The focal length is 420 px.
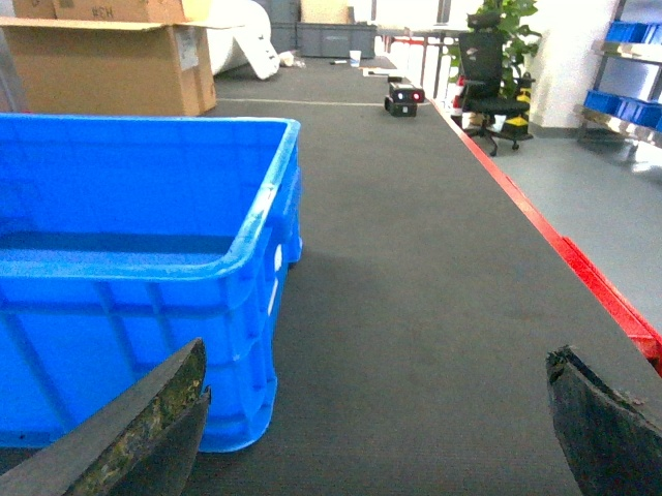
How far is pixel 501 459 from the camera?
1.025 feet

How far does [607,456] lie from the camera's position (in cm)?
8.0

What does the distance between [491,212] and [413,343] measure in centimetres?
37.9

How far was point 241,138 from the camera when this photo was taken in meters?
0.485

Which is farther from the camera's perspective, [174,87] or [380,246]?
[174,87]

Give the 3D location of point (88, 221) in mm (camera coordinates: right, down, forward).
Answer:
(-340, -47, 553)

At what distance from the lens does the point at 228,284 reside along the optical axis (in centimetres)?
23.2

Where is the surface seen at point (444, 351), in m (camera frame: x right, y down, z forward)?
(0.104, 0.095, 0.407)

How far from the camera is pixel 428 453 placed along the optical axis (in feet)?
1.037

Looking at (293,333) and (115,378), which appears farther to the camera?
(293,333)

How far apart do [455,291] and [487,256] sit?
4.28 inches

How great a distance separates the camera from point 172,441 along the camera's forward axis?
0.268 ft

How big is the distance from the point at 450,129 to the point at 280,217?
3.186ft

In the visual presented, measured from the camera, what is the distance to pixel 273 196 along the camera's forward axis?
31.5 centimetres

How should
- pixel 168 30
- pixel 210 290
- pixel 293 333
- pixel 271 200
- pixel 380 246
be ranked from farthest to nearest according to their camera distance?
pixel 168 30 → pixel 380 246 → pixel 293 333 → pixel 271 200 → pixel 210 290

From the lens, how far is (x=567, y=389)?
0.093 metres

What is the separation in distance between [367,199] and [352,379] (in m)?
0.422

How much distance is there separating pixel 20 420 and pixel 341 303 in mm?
299

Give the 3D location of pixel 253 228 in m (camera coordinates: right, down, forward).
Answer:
(-0.055, -0.018, 0.265)

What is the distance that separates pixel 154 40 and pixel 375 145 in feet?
2.003

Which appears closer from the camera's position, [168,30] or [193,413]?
[193,413]

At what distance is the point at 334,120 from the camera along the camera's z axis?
1.239 metres

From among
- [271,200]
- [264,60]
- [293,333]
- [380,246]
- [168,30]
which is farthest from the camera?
[264,60]
